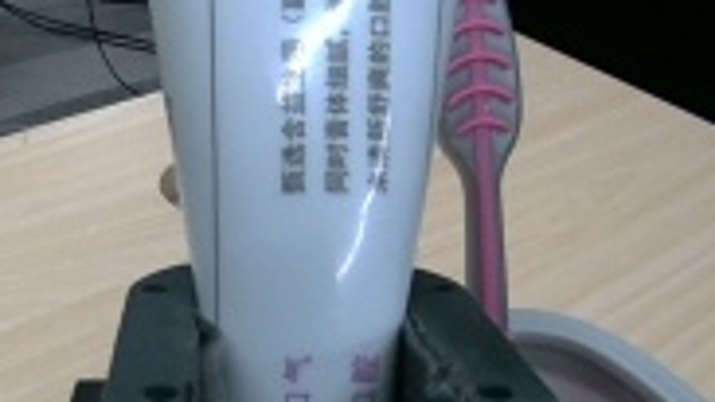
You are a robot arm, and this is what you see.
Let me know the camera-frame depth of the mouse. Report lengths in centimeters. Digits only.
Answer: no mouse in view
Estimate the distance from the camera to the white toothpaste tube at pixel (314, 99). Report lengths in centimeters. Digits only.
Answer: 8.4
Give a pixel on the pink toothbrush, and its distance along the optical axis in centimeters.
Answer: (482, 99), 12.9 centimeters
